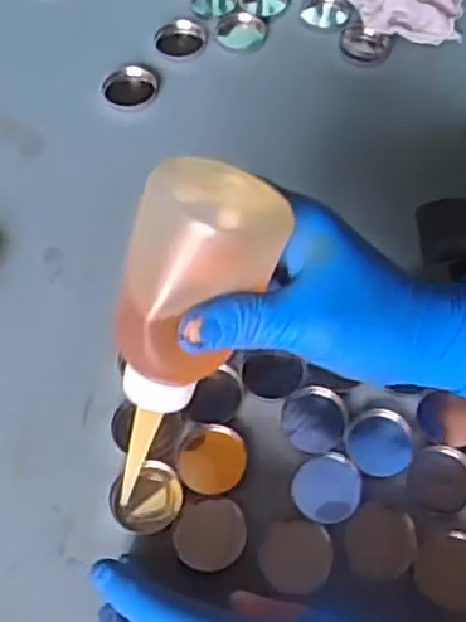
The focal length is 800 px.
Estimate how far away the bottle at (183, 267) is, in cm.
31.0
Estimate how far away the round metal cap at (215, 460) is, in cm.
38.7
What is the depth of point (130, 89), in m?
0.507
